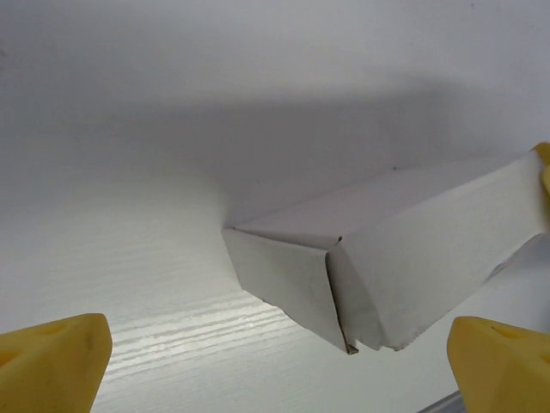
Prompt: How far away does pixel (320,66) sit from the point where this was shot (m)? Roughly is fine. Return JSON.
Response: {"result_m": 0.23}

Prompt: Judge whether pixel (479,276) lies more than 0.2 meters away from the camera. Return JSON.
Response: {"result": false}

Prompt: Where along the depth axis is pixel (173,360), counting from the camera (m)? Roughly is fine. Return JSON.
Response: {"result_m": 0.19}

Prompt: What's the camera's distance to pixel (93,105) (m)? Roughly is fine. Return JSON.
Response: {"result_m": 0.16}

